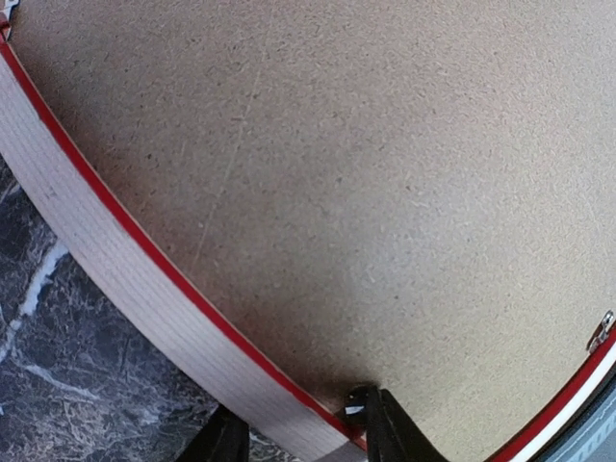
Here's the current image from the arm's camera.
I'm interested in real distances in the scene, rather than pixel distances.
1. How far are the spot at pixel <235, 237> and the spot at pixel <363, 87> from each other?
0.050 m
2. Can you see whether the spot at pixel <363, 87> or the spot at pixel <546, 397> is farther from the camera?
The spot at pixel <546, 397>, I'd say.
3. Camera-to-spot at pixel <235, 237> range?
Roughly 0.082 m.
